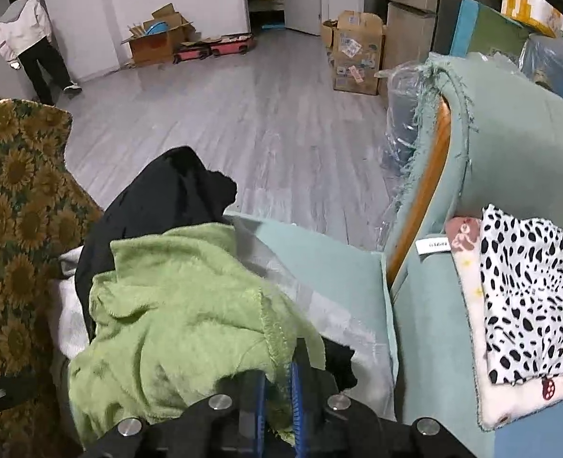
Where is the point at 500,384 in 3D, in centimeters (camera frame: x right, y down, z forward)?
(24.1, 15.7, 21.3)

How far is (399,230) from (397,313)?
0.563 feet

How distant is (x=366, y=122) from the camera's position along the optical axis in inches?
53.33

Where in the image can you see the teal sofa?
(533, 164)

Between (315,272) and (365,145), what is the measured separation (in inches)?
36.54

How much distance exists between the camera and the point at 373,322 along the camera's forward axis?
0.418 meters

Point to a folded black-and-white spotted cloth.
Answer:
[533, 297]

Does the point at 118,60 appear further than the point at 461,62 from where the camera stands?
Yes

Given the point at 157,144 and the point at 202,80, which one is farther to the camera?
the point at 202,80

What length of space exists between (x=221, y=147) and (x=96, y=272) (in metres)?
1.052

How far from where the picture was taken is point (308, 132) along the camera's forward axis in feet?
4.220

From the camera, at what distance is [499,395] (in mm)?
208

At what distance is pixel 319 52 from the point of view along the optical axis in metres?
2.263

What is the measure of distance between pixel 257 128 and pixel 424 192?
1.038 metres

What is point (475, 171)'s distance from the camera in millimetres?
321

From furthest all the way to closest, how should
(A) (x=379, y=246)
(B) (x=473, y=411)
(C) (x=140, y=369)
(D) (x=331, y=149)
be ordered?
(D) (x=331, y=149)
(A) (x=379, y=246)
(B) (x=473, y=411)
(C) (x=140, y=369)

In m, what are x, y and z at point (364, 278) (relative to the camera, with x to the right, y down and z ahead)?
(0.143, 0.083, 0.483)

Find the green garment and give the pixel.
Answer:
[176,316]

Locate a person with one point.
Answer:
(30, 45)

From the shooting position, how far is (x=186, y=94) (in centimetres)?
171.7

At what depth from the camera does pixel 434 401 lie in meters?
0.263
